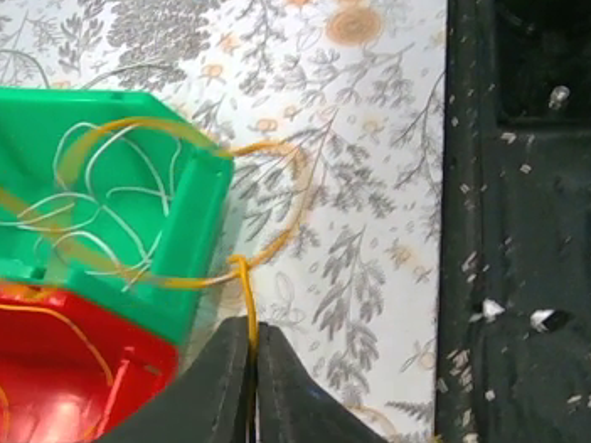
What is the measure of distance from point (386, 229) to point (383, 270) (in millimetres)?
27

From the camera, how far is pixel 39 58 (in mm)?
505

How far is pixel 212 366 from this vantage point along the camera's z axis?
0.109 metres

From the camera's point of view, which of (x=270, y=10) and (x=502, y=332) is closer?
(x=502, y=332)

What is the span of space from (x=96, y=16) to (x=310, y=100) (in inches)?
7.98

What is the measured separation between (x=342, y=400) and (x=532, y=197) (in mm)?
163

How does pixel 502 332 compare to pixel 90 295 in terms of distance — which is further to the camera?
pixel 502 332

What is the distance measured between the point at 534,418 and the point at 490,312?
0.059 metres

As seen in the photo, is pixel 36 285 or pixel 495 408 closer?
pixel 36 285

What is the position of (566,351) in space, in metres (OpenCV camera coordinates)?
(0.136, 0.065, 0.335)

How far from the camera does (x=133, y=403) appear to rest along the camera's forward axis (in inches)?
11.82

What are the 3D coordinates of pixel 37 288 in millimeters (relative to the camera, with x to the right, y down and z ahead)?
(-117, 30, 292)

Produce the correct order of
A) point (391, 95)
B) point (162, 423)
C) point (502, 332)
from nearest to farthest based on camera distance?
1. point (162, 423)
2. point (502, 332)
3. point (391, 95)

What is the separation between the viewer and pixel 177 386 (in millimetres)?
99

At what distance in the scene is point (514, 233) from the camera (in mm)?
376

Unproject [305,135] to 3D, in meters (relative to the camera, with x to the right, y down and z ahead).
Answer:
(0.006, -0.055, 0.429)

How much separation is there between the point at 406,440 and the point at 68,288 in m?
0.175

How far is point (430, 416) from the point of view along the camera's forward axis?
320mm

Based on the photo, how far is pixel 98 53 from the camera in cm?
49.9

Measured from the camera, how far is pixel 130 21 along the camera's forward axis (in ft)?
1.691

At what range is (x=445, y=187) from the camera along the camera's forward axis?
400 millimetres

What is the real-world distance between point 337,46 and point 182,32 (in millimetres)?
119

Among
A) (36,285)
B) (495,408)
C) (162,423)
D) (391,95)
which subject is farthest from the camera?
(391,95)
